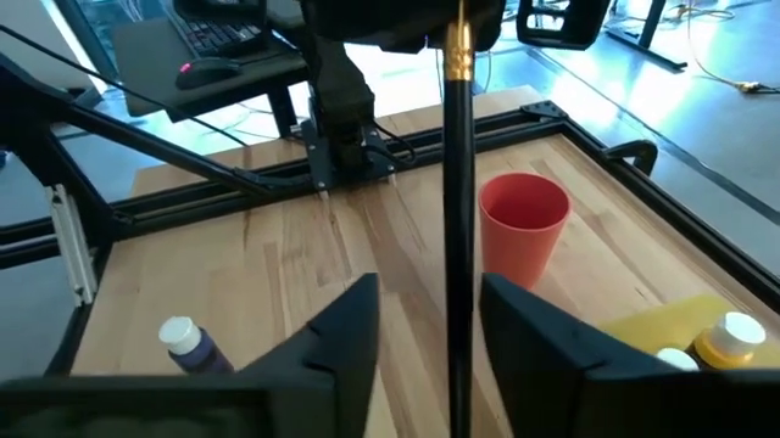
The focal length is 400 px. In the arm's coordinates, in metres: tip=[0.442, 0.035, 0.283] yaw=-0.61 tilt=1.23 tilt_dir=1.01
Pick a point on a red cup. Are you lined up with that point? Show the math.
Red cup: at (524, 201)
Where the gripper would land if lowered straight down: (436, 285)
Offset right in the picture ≈ 0.098 m
Offset up in the picture ≈ 0.263 m
Picture right, in the arm's axes = (cos(yaw), sin(yaw)) = (cos(-0.61), sin(-0.61)) = (0.820, -0.573)
Picture up, in the arm's axes = (-sin(yaw), cos(yaw)) = (0.573, 0.820)
Move = offset right · picture right + offset up · picture up = 0.098 · (0.820, -0.573) + 0.263 · (0.573, 0.820) = (0.231, 0.160) m
Goal = tip + move = (0.442, 0.035) + (0.231, 0.160) = (0.673, 0.195) m
Distance to move = √(0.231² + 0.160²) = 0.281 m
Lined up (within 0.02 m)? 0.281 ≥ 0.02, so no
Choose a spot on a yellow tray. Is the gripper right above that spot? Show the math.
Yellow tray: at (667, 326)
Where the gripper would land if lowered straight down: (436, 285)
Offset right in the picture ≈ 0.199 m
Offset up in the picture ≈ 0.134 m (measured in the arm's xy plane; from this camera angle, the point appears below the landing spot)
Picture right, in the arm's axes = (cos(yaw), sin(yaw)) = (cos(-0.61), sin(-0.61)) = (0.820, -0.573)
Picture up, in the arm's axes = (-sin(yaw), cos(yaw)) = (0.573, 0.820)
Move = offset right · picture right + offset up · picture up = 0.199 · (0.820, -0.573) + 0.134 · (0.573, 0.820) = (0.240, -0.004) m
Goal = tip + move = (0.442, 0.035) + (0.240, -0.004) = (0.682, 0.031) m
Distance to move = √(0.240² + (-0.004)²) = 0.240 m
Lined up (within 0.02 m)? 0.240 ≥ 0.02, so no
